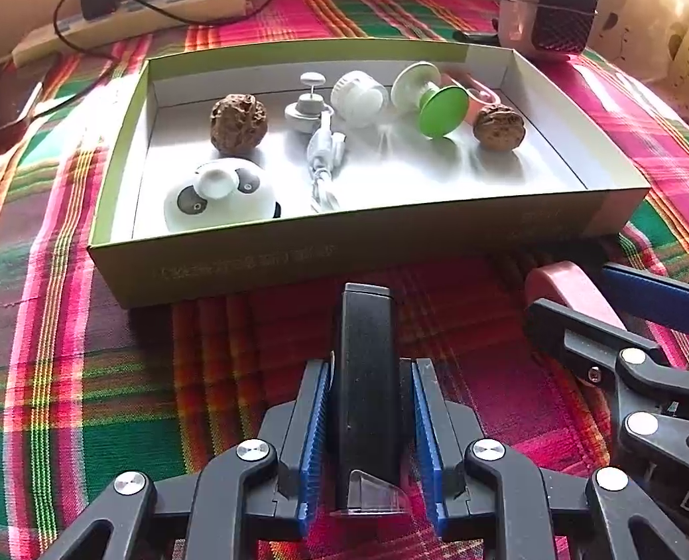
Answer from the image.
What distance separates the surface at (612, 230) from the camera? [centimetres] -> roughly 18 cm
distance from camera to the surface at (655, 452)? [centimetres] -> roughly 6 cm
From this vantage point, how far off is the surface at (468, 117)? [centimetres] -> roughly 22 cm
